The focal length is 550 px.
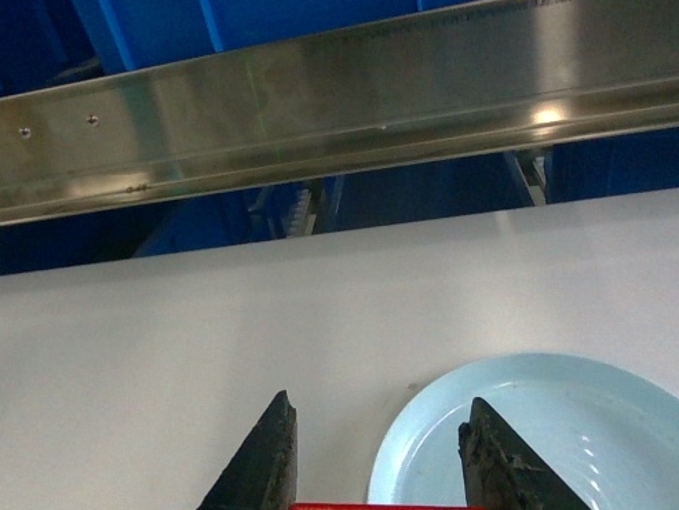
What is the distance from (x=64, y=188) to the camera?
0.435 metres

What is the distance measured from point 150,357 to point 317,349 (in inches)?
5.28

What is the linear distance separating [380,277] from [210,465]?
190mm

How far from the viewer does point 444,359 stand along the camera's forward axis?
0.364m

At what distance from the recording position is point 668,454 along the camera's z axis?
28.0 cm

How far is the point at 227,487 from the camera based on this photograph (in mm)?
70

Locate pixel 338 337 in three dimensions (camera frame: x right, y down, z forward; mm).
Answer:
(-1, 60, 398)

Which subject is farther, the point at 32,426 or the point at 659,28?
the point at 32,426

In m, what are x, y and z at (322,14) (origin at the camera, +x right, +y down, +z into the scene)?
(-0.010, -0.151, 0.353)

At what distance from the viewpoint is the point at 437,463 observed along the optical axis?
0.303 metres

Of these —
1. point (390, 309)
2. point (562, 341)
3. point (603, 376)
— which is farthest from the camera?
point (390, 309)

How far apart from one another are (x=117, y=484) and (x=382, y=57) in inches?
12.66

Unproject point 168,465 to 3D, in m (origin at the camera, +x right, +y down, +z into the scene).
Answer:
(-0.110, 0.135, 0.344)

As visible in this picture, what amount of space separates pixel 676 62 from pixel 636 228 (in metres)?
0.125

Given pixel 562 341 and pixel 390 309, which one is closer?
pixel 562 341

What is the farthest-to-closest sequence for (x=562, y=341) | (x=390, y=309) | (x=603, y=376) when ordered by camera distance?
(x=390, y=309) > (x=562, y=341) > (x=603, y=376)

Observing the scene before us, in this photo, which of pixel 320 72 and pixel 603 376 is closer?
pixel 603 376

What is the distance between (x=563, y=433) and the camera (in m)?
0.303

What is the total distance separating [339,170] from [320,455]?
0.667ft

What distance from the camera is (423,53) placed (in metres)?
0.354

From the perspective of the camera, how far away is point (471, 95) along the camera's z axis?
1.215 feet

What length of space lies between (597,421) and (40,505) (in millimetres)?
344

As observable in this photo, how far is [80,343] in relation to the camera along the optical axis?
1.474ft
